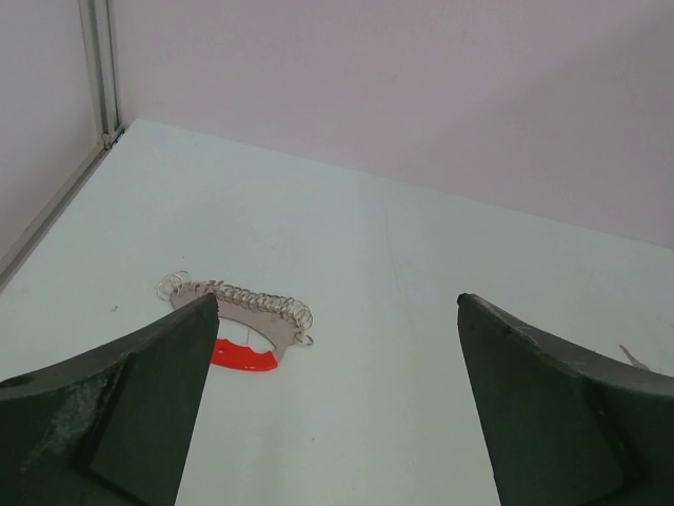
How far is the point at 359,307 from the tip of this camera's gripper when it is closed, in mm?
364

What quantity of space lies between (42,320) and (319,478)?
0.292m

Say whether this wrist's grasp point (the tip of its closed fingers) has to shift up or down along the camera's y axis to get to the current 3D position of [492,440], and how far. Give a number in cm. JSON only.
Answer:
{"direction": "down", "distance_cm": 3.6}

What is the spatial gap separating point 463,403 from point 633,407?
0.430m

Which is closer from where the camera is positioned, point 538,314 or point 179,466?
point 179,466

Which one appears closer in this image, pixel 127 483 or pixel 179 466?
pixel 127 483

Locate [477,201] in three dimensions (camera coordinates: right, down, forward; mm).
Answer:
(257, -102, 769)

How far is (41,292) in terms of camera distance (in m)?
0.397

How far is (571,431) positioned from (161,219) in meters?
0.513

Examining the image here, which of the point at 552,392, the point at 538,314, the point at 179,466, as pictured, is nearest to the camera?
the point at 552,392

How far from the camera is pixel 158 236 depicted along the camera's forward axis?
48.9 cm

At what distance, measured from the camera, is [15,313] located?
37.5cm

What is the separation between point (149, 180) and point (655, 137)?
0.801m

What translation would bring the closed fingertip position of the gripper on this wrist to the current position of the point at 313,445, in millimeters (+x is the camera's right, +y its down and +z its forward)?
(-23, 157, 229)

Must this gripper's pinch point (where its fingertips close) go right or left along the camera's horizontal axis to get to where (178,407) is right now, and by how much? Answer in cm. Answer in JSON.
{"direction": "left", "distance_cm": 4.3}

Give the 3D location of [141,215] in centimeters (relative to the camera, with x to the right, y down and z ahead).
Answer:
(-24.5, -5.0, 50.5)

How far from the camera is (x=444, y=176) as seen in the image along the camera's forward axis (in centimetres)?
73.2

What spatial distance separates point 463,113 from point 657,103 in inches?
11.92

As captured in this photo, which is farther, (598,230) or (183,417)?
(598,230)

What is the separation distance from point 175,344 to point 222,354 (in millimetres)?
317

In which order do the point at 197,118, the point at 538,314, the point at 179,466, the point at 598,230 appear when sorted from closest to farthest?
the point at 179,466, the point at 538,314, the point at 197,118, the point at 598,230

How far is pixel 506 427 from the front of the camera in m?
0.109

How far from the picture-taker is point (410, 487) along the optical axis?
0.377 meters

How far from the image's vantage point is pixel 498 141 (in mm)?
684

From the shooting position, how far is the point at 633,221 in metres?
0.810

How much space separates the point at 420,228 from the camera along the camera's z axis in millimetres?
660

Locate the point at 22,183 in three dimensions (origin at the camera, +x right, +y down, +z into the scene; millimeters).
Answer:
(-364, -83, 466)
